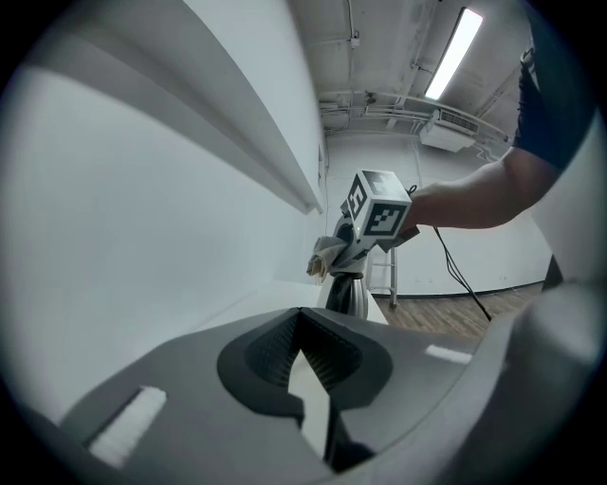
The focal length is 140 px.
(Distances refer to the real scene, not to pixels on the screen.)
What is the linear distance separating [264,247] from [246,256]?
15.9 centimetres

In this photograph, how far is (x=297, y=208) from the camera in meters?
1.27

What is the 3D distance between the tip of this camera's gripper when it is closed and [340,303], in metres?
0.20

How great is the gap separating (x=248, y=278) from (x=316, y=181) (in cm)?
111.8

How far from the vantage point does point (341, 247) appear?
281mm

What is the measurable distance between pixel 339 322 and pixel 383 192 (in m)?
0.16

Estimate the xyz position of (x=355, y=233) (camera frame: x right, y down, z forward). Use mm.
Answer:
(97, -14, 258)

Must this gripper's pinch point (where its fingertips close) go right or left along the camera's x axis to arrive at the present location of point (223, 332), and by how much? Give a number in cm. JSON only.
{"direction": "left", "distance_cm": 5.3}

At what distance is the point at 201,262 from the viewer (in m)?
0.37

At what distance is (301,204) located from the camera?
1.40 metres

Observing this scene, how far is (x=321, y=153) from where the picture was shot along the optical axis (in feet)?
5.57

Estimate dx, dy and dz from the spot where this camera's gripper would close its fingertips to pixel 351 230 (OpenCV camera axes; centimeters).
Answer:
(8.6, -7.4, 16.2)

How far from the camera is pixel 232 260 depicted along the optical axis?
51.0 centimetres

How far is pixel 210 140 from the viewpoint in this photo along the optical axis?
32.8 cm

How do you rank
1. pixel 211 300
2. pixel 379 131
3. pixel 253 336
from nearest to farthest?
pixel 253 336 → pixel 211 300 → pixel 379 131

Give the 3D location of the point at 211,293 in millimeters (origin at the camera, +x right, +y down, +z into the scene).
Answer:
(-301, 172, 410)

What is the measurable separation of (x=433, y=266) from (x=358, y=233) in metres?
2.82

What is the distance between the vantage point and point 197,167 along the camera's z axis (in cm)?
31.4

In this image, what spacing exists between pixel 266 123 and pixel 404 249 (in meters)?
2.47

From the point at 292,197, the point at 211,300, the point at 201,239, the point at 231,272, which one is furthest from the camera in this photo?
the point at 292,197

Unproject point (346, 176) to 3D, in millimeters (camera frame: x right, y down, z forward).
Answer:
(712, -1067, 2191)

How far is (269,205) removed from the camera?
0.76m

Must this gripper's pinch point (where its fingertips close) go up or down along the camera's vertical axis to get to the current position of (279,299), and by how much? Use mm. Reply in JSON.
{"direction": "down", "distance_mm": 216}

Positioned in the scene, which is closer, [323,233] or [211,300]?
[211,300]

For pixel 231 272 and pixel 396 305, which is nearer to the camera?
pixel 231 272

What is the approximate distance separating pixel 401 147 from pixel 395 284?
2.39 metres
